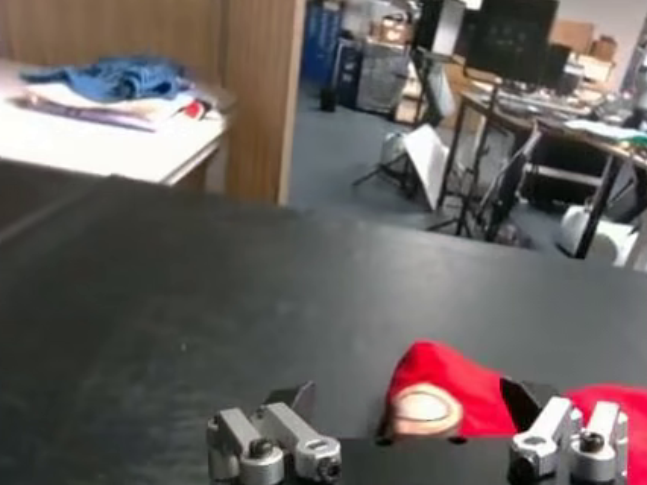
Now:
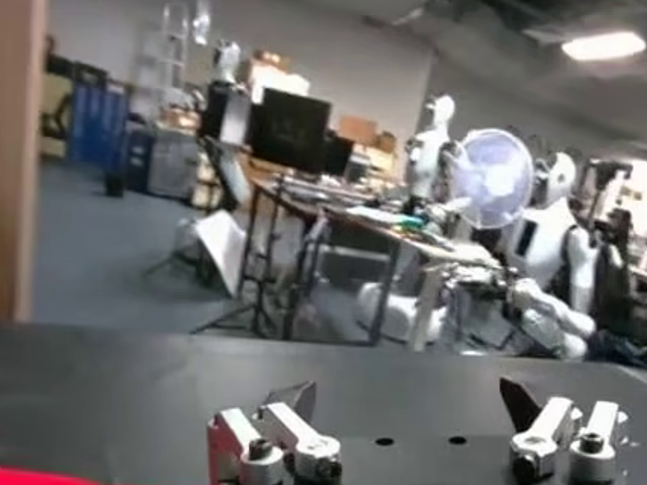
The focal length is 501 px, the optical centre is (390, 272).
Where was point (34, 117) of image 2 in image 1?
[299, 28]
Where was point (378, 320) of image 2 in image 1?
[586, 243]
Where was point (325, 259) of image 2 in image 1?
[527, 179]
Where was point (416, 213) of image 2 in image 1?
[644, 129]
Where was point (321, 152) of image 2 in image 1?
[542, 59]
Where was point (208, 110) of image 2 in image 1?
[422, 18]
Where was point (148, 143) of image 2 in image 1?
[357, 59]
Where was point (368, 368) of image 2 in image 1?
[627, 290]
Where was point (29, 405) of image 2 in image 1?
[329, 284]
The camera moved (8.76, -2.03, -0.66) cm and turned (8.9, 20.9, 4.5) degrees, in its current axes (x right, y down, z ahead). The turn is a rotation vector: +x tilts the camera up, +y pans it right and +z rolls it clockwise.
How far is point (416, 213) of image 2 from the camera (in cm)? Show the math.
In image 1: (644, 129)
Lens distortion: small
With the camera's turn undone = (644, 129) rotated by (-8.9, -20.9, -4.5) degrees = (431, 211)
Shift in x = 431 - 416 = 15 px
Pixels from centre = 431 - 390 = 41 px
Depth = (focal length * move right - pixels from centre * move ahead) / shift = (501 * 8.76 - 41 * (-0.66)) / 15 = (4388.76 - (-27.06)) / 15 = 4415.82 / 15 = 294.4 cm
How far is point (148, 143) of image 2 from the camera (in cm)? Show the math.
In image 1: (357, 59)
Lens distortion: small
With the camera's turn undone = (357, 59) rotated by (-8.9, -20.9, -4.5) degrees = (152, 141)
Shift in x = 152 - 148 = 4 px, too small to triangulate
Depth by eye ~ 595.1 cm
